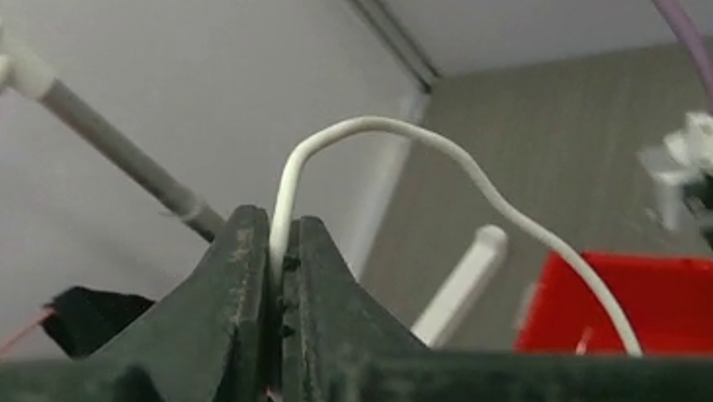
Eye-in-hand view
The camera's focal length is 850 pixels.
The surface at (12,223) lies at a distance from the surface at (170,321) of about 69.5 cm.
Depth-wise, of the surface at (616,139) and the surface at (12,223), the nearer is the surface at (12,223).
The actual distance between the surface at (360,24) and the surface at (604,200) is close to 39.5 cm.
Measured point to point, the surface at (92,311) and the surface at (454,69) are 65.4 cm apart.
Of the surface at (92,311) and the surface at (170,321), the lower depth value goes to the surface at (170,321).
